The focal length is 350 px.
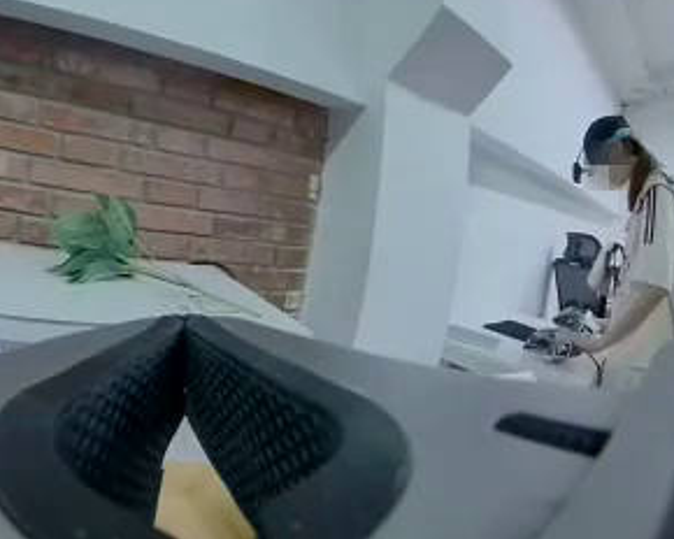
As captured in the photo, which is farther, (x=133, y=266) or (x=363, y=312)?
(x=363, y=312)

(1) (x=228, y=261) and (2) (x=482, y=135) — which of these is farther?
(2) (x=482, y=135)

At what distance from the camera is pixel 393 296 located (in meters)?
0.936

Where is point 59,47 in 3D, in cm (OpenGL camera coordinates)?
(-49.0, 39.5, -41.1)

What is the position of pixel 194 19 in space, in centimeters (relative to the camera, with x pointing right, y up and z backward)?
(-22.4, 43.9, -48.0)

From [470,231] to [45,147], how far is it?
1622mm

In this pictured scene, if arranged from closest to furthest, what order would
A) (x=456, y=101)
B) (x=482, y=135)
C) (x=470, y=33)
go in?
(x=470, y=33) → (x=456, y=101) → (x=482, y=135)

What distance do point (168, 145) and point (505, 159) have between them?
145.7cm

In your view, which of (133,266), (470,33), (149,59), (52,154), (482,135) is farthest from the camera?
(482,135)

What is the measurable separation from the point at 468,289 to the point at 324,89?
1261 mm

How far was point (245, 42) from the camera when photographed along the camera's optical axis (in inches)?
22.20

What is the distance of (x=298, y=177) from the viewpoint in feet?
2.918

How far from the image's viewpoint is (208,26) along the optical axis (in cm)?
50.3

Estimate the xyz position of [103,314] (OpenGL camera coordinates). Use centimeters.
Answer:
(-22.9, -6.2, -31.8)

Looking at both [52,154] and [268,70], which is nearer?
[52,154]

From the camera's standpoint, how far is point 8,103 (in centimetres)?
38.0

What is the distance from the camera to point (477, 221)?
5.522 ft

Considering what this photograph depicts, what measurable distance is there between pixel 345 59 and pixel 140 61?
1.573 feet

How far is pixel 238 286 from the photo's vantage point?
554 millimetres

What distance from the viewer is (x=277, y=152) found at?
0.827 meters

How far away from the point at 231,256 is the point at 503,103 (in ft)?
4.005

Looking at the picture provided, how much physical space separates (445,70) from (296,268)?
631 mm

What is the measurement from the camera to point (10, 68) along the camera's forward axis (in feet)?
1.183
